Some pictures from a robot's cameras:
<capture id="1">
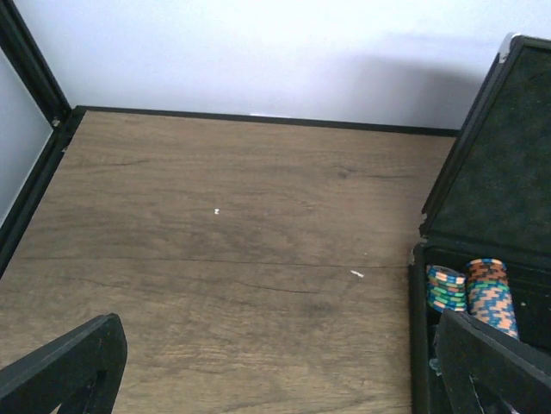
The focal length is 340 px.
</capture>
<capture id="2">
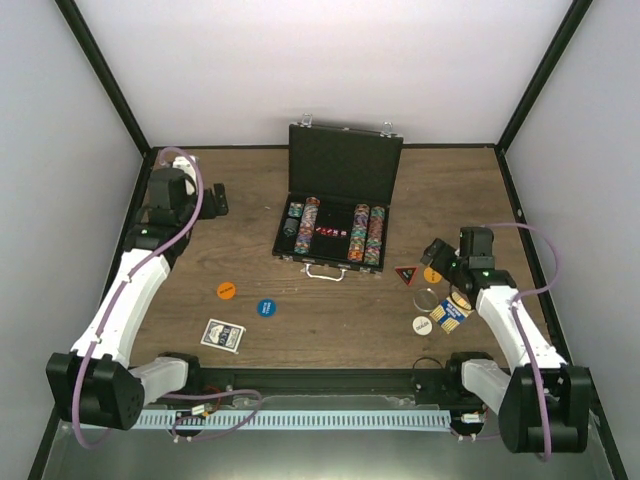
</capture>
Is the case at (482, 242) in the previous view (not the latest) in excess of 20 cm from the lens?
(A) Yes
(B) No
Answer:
A
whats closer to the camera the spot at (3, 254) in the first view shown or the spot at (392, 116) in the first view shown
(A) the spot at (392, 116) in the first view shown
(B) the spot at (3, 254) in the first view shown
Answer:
B
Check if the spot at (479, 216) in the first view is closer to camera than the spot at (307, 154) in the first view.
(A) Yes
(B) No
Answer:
A
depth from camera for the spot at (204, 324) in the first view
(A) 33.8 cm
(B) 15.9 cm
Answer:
A
